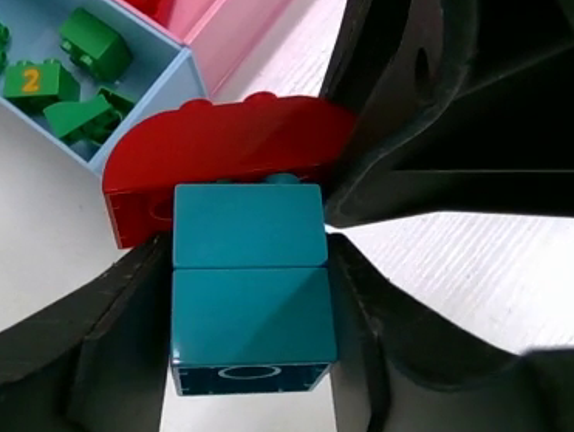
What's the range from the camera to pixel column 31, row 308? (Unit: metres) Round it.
0.34 metres

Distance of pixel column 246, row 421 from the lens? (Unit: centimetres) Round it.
32 centimetres

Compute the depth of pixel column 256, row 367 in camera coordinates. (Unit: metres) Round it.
0.12 metres

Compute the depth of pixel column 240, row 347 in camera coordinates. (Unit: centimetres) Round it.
11 centimetres

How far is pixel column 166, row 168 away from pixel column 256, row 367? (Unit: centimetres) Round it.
5 centimetres

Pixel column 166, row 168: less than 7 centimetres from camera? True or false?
False

